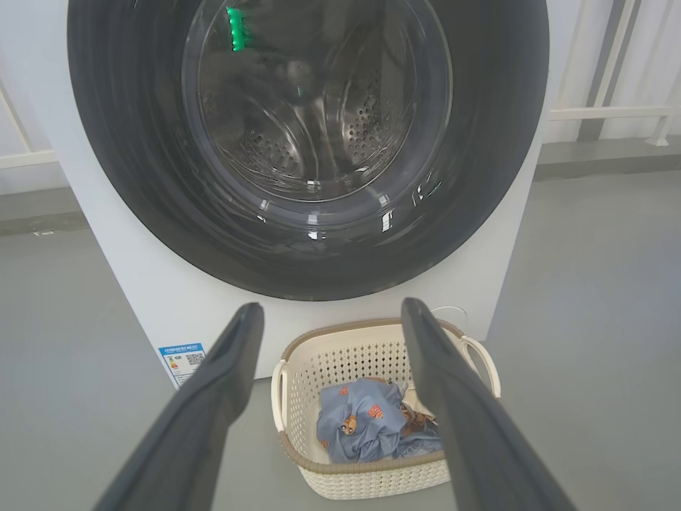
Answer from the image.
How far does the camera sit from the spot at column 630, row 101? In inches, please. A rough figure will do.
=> About 51 inches.
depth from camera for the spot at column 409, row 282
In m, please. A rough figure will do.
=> About 0.55 meters.
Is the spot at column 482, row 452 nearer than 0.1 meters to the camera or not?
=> Yes.
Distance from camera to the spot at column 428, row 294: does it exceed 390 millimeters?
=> Yes.
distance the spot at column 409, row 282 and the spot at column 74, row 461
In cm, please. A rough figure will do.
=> About 58 centimeters.
